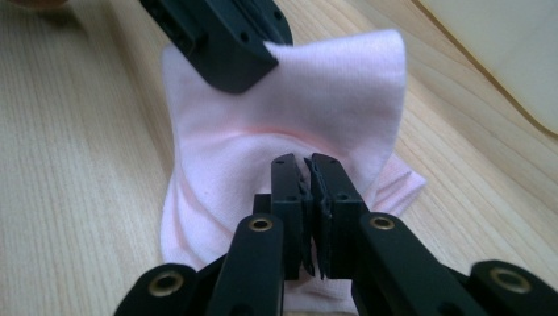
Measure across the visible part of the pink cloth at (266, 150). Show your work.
Actual size: about 7.5 cm
Edge pixels: (176, 158), (393, 141)
Apparent size = sqrt((393 - 176)^2 + (158 - 141)^2) = 218 px
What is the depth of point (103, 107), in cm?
13.7
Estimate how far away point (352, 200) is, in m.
0.067
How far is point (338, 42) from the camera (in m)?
0.074
